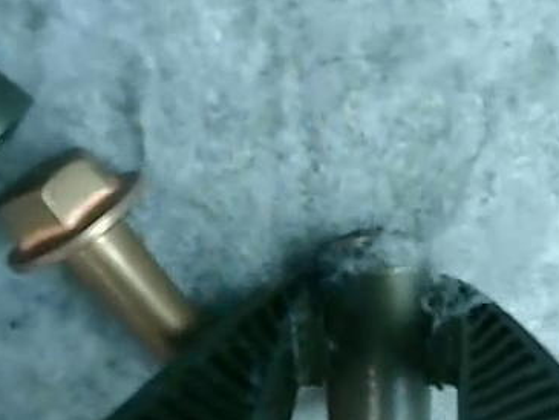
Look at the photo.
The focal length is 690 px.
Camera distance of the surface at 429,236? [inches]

Approximately 4.7 in

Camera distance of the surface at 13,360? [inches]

Approximately 4.6 in

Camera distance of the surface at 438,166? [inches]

Approximately 4.6 in

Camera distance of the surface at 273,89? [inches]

Approximately 4.3 in

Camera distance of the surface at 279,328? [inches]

Approximately 4.1 in

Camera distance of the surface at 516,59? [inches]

Approximately 4.4 in

